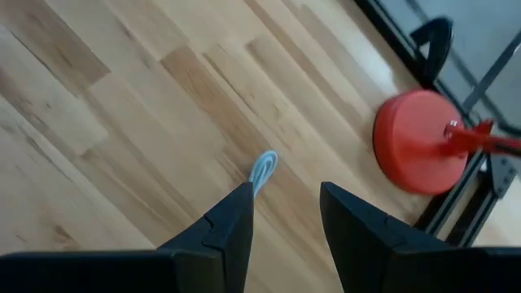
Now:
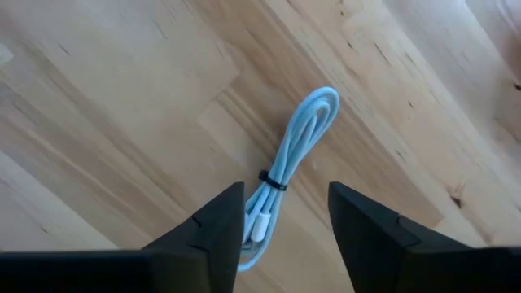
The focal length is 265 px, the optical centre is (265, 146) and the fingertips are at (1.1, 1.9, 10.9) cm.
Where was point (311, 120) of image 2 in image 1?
[263, 167]
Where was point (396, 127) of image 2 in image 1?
[309, 171]
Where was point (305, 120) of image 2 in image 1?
[261, 167]
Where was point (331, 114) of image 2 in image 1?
[274, 164]
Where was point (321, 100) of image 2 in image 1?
[268, 157]
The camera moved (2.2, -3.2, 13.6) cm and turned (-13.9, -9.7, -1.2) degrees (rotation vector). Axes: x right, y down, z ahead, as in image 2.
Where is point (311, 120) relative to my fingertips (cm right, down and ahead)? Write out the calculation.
Same point in image 1: (263, 167)
Lens distortion: small
With the camera's turn undone = (263, 167) rotated by (13.9, 9.7, 1.2) degrees = (309, 102)
Disparity in y = 102 - 120 = -18 px
Pixels from centre = 102 - 146 = -44 px
Depth = (focal length * move down - pixels from centre * move ahead) / disparity = (265 * (-3.2) - (-44) * 13.6) / (-18) = (-848 - (-598.4)) / (-18) = -249.6 / (-18) = 13.9 cm
Right of the camera = (x - centre x) * depth / focal length = (311 - 265) * 13.9 / 265 = 2.4 cm
Down from the camera = (y - centre y) * depth / focal length = (120 - 146) * 13.9 / 265 = -1.4 cm
From the fingertips = (right, down, depth) - fingertips = (2.4, -1.4, 13.9) - (1.1, 1.9, 10.9) = (1.3, -3.3, 3.0) cm
Would closing now pinch that exact spot? no
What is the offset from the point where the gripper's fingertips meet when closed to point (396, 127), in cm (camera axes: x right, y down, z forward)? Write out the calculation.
Same point in image 1: (309, 171)
Lens distortion: small
With the camera's turn undone = (309, 171) rotated by (13.9, 9.7, 1.2) degrees = (358, 107)
Disparity in x = 358 - 396 = -38 px
Pixels from centre = 358 - 265 = 93 px
Depth = (focal length * move right - pixels from centre * move ahead) / disparity = (265 * 2.2 - 93 * 13.6) / (-38) = (583 - 1264.8) / (-38) = -681.8 / (-38) = 17.9 cm
Right of the camera = (x - centre x) * depth / focal length = (396 - 265) * 17.9 / 265 = 8.8 cm
Down from the camera = (y - centre y) * depth / focal length = (127 - 146) * 17.9 / 265 = -1.3 cm
From the fingertips = (right, down, depth) - fingertips = (8.8, -1.3, 17.9) - (1.1, 1.9, 10.9) = (7.7, -3.2, 7.0) cm
Would closing now pinch that exact spot? no
